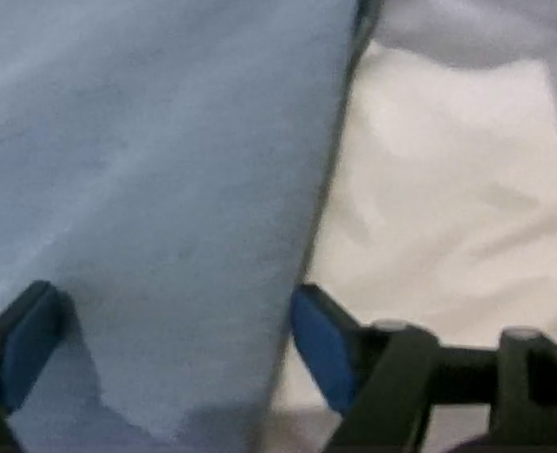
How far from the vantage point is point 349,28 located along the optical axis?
0.185m

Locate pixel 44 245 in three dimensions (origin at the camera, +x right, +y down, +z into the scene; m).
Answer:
(-0.061, 0.006, 0.150)

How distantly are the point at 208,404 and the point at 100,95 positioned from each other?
0.095 meters

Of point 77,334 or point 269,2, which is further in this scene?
point 269,2

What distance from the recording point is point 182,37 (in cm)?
18.2

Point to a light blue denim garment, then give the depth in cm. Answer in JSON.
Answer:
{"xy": [90, 103], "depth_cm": 16.9}

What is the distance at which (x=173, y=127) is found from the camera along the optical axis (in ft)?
0.537

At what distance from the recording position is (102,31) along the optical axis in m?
0.181

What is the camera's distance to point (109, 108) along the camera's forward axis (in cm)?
16.9

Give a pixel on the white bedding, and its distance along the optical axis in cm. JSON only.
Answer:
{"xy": [502, 199], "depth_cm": 16.6}

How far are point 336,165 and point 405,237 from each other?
0.095ft

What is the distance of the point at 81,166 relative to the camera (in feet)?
0.527

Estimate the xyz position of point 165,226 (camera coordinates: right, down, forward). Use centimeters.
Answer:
(-2.9, 0.0, 15.1)

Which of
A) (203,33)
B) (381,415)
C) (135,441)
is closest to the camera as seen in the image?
(381,415)

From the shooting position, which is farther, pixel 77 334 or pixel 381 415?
pixel 77 334

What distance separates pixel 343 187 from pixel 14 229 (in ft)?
0.303

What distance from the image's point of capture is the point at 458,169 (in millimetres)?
173

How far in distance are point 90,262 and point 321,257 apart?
0.061 meters

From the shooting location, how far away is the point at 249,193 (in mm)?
159
